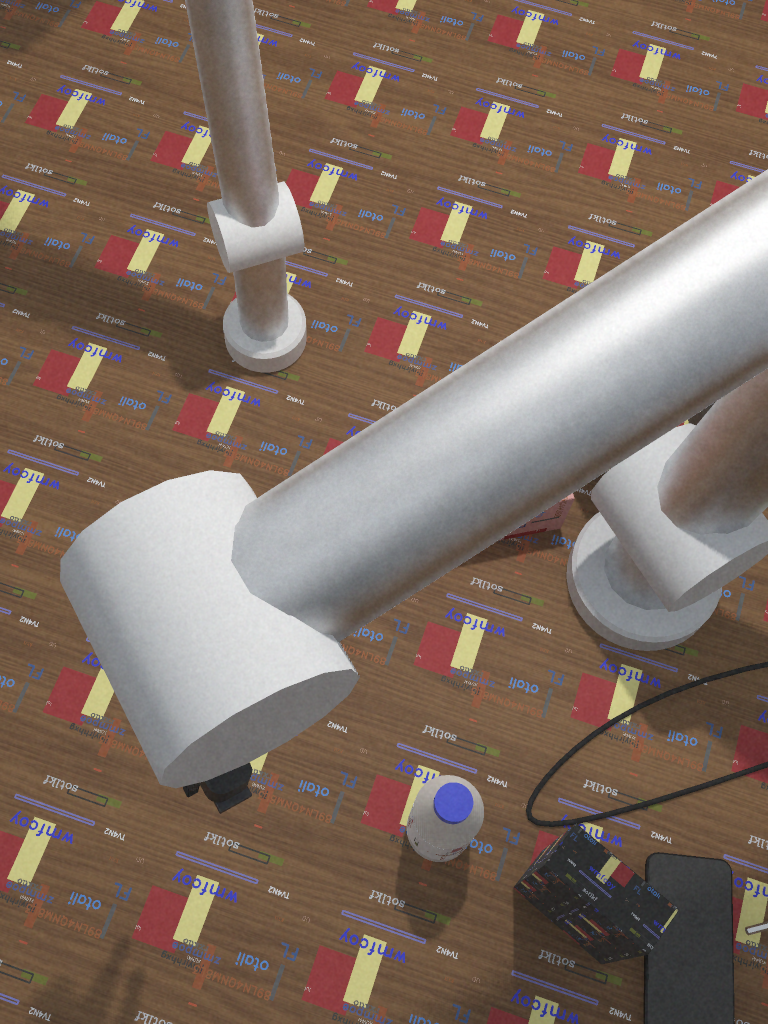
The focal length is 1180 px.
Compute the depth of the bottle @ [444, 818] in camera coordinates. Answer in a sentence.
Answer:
It's about 90.4 cm away.
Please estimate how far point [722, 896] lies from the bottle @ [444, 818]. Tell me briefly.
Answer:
approx 28.5 cm
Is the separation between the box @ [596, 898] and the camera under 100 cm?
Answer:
Yes
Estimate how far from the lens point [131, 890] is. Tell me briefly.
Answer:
Looks like 100.4 cm.
